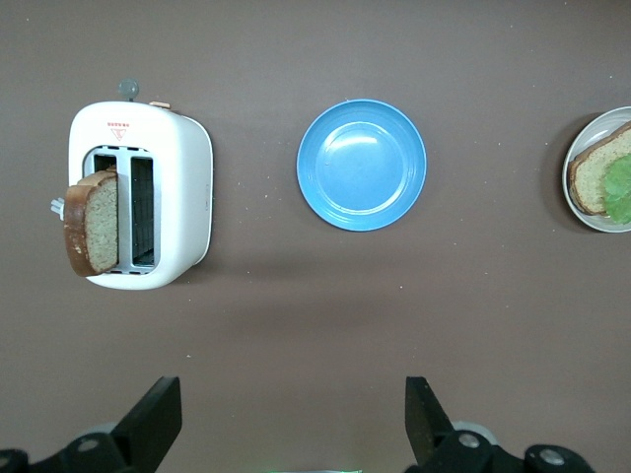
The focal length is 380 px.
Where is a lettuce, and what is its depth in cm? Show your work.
Position in the image: (614, 191)
Edge pixels: (617, 160), (617, 223)
Apparent span = 223 - 160 = 63 px
Actual span ≈ 10.1 cm
Distance from the camera = focal length * actual span / apparent span = 380 * 10.1 / 63 = 60.9 cm
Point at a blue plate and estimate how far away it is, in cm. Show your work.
Position in the image: (362, 162)
Edge pixels: (315, 211), (407, 118)
Apparent span = sqrt((407 - 315)^2 + (211 - 118)^2) = 131 px
Actual span ≈ 19.8 cm
Distance from the camera = focal length * actual span / apparent span = 380 * 19.8 / 131 = 57.4 cm
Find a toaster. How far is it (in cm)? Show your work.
Position in the image: (159, 148)
Edge pixels: (140, 103), (140, 289)
Apparent span = 289 - 103 = 186 px
Actual span ≈ 21.7 cm
Distance from the camera = focal length * actual span / apparent span = 380 * 21.7 / 186 = 44.3 cm
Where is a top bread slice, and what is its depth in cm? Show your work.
Position in the image: (91, 206)
Edge pixels: (91, 174), (91, 275)
Apparent span = 275 - 174 = 101 px
Actual span ≈ 10.6 cm
Distance from the camera = focal length * actual span / apparent span = 380 * 10.6 / 101 = 39.9 cm
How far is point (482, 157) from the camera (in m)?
0.614
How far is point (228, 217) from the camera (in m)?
0.613
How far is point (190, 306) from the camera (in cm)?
63.8
